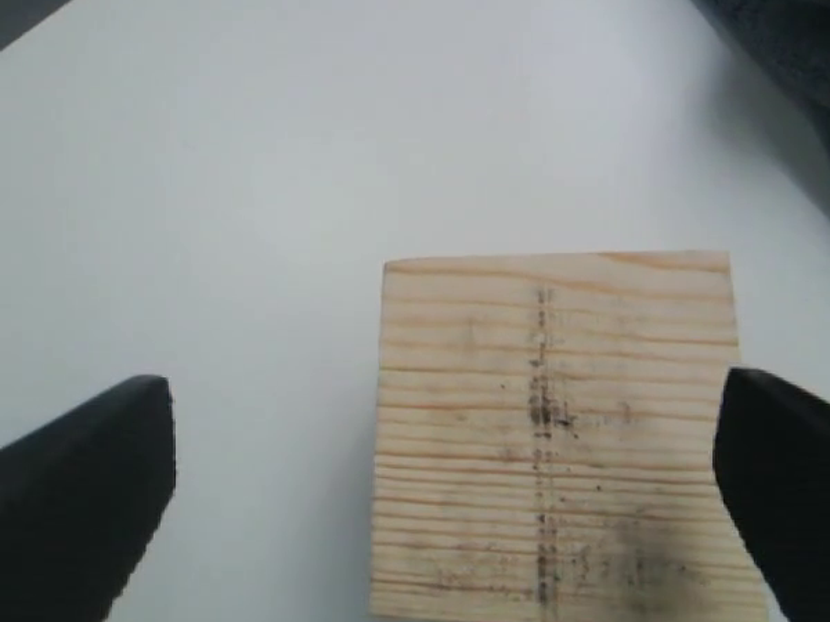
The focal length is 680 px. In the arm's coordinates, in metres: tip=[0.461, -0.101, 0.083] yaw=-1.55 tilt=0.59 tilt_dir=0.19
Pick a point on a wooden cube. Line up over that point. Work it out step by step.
Wooden cube: pixel (554, 368)
Where the gripper would land: (463, 442)
Offset right in the image: about 0.019 m
Offset up in the image: about 0.017 m
Image right, in the arm's axes = (cos(yaw), sin(yaw)) = (cos(-1.55), sin(-1.55)) = (0.021, -1.000)
Image up, in the arm's axes = (-sin(yaw), cos(yaw)) = (1.000, 0.021)
Move = offset right * image right + offset up * image up = 0.019 * (0.021, -1.000) + 0.017 * (1.000, 0.021) = (0.017, -0.019) m
New position = tip + move = (0.461, -0.101) + (0.017, -0.019) = (0.478, -0.120) m
Distance to move = sqrt(0.017^2 + (-0.019)^2) = 0.025 m
Lined up to begin with (within 0.02 m)? 0.025 >= 0.02, so no
